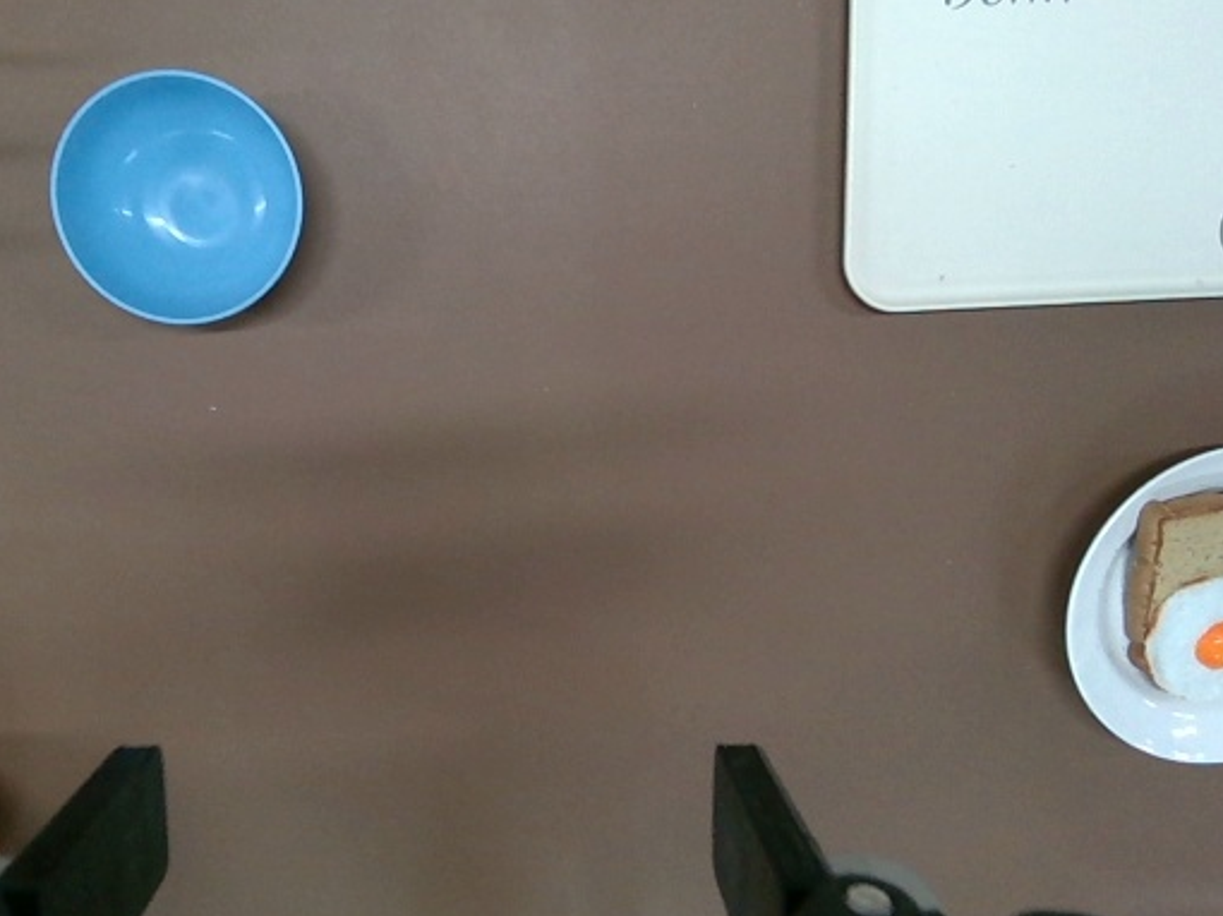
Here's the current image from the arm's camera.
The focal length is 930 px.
**Question:** Compared with panning left, does panning the camera right carry less or more chance of the blue bowl at (176,185) blocking the middle of the view?
**Answer:** Less.

**Question:** Reading the photo left to right like a line of English text, do you come to the plate at (1173,727) before or after the photo's centre?
**Answer:** After.

**Question:** Is the horizontal gap from the plate at (1173,727) to the left edge bigger than half the image width?
**Answer:** Yes.

